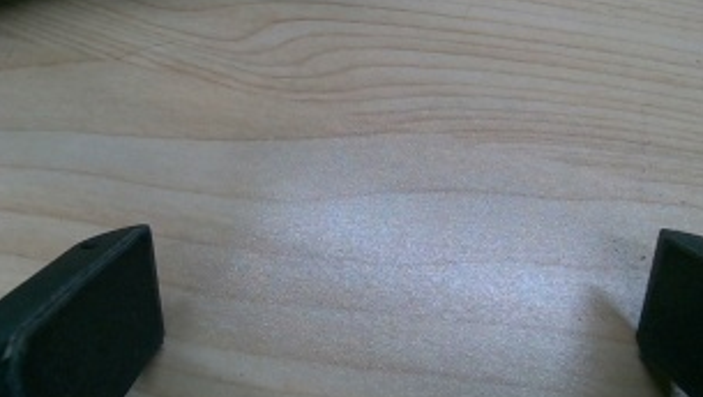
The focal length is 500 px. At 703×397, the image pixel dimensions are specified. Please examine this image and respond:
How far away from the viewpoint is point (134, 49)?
131 mm

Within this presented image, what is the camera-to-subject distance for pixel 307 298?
0.329ft

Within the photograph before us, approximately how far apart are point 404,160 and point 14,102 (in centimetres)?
9.6

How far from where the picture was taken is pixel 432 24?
134 millimetres

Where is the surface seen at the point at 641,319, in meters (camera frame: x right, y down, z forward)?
(0.052, 0.022, 0.089)

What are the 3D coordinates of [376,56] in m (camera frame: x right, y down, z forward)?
(0.007, -0.036, 0.130)

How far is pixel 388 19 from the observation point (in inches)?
5.33

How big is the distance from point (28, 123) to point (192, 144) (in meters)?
0.041

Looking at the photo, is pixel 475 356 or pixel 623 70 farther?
pixel 623 70

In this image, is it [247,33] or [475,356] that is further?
[247,33]

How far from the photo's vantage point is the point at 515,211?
109 millimetres

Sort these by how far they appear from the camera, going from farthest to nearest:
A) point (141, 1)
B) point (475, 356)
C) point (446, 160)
point (141, 1)
point (446, 160)
point (475, 356)

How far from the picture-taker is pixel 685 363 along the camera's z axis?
7.4cm

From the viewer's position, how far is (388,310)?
0.325 feet

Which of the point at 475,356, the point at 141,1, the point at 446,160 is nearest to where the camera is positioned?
the point at 475,356

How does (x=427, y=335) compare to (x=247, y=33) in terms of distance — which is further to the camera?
(x=247, y=33)

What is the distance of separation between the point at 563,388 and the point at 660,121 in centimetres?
7.0

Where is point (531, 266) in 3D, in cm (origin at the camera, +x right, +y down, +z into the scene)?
(3.7, 1.4, 10.3)

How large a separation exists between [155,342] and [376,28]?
0.307 feet

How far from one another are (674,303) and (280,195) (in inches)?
3.00

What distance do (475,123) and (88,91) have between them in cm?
9.5

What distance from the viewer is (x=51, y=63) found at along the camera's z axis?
12.9 centimetres

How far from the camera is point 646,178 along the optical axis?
0.113 m
